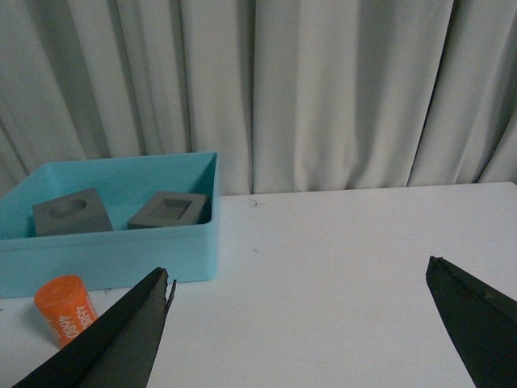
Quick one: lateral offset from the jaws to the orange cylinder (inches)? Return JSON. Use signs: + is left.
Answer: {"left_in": 8.2}
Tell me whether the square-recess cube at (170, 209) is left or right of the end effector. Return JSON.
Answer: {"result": "left"}
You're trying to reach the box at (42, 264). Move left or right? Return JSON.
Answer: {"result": "left"}
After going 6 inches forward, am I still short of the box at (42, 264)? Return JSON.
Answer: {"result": true}
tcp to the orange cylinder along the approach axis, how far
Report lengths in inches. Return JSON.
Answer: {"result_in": 5.9}
